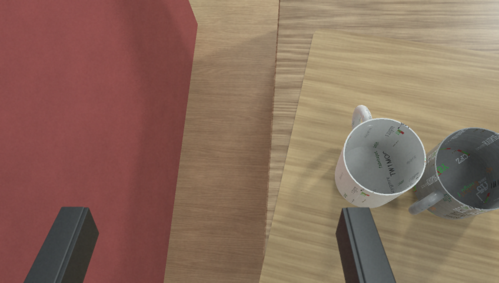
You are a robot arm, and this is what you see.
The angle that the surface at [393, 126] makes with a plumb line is 0°.
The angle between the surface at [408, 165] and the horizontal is 89°.
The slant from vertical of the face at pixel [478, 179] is 90°.
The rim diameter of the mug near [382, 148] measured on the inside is 72 millimetres.
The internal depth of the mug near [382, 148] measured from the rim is 85 millimetres.
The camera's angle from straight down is 19°.
